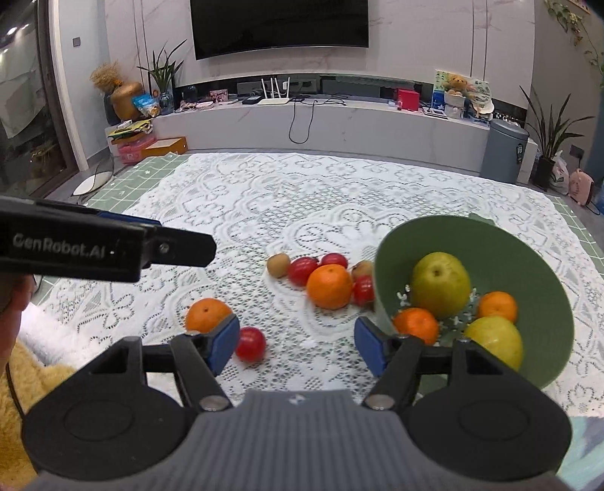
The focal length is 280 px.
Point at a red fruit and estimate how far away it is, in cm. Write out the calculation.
Location: (301, 268)
Edge pixels: (292, 283), (310, 257)
Size in the image = √((310 - 292)² + (283 - 257)²) = 32 px
Real size ≈ 3.3 cm
Depth = focal length · real size / size in the image = 280 · 3.3 / 32 = 28.9 cm
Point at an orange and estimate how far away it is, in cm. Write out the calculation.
Location: (330, 282)
Edge pixels: (306, 287), (352, 287)
Size in the image = 352 - 306 = 46 px
Real size ≈ 4.5 cm
Depth = focal length · real size / size in the image = 280 · 4.5 / 46 = 27.4 cm
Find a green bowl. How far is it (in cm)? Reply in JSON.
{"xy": [498, 261], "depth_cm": 25.0}
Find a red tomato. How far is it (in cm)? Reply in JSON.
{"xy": [250, 348], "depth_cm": 23.0}
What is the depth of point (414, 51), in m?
1.353
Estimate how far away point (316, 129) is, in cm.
165.0
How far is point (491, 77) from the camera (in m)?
1.273
